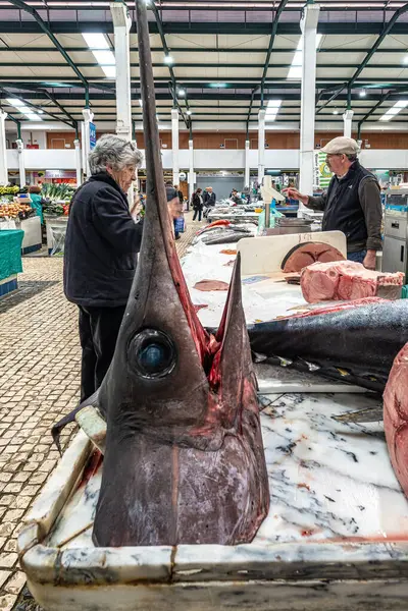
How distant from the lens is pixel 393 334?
1396 millimetres

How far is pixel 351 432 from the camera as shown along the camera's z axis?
1.29 metres

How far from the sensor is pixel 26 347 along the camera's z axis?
15.9 feet

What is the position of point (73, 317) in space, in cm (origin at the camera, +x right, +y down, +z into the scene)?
(-161, 15, 615)

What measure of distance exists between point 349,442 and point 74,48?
57.7 ft

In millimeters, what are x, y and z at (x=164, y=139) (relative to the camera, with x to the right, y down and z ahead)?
(-2522, -10708, 31844)

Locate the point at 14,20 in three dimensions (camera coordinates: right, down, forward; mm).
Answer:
(-5425, -8174, 14219)

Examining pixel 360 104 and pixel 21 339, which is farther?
pixel 360 104

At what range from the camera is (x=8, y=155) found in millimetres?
30141

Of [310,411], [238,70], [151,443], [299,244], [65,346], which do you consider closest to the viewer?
[151,443]

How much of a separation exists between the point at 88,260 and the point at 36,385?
1619mm

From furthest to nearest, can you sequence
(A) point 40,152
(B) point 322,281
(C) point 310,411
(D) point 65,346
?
1. (A) point 40,152
2. (D) point 65,346
3. (B) point 322,281
4. (C) point 310,411

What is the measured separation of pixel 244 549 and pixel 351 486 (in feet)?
1.34

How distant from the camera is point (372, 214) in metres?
3.63

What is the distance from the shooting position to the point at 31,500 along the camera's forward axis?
234 centimetres

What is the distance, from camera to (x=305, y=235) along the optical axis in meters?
3.76

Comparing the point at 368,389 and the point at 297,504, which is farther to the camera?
the point at 368,389

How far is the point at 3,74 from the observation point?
18938mm

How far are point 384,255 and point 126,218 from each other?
13.5 feet

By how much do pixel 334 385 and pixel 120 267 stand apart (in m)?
1.53

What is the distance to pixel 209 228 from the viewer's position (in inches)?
275

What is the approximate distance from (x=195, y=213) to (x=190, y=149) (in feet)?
20.4

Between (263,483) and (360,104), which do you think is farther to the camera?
(360,104)
